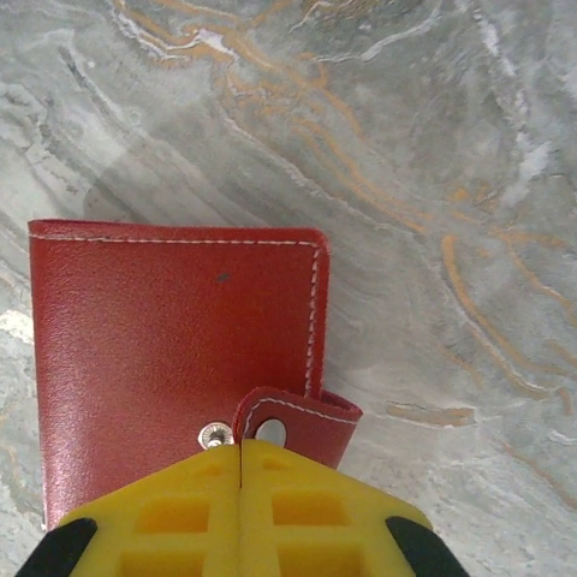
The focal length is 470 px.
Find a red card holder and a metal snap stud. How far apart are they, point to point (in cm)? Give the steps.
Red card holder: pixel (173, 331), depth ~ 9.7 cm
Metal snap stud: pixel (221, 433), depth ~ 10.1 cm
Difference across the image ~ 2.5 cm
Depth difference = 10.1 - 9.7 = 0.4 cm
Straight-line distance = sqrt(difference across the image**2 + depth difference**2) = sqrt(2.5**2 + 0.4**2) = 2.5 cm
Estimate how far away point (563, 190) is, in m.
0.12
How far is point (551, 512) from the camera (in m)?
0.14
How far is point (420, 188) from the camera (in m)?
0.12
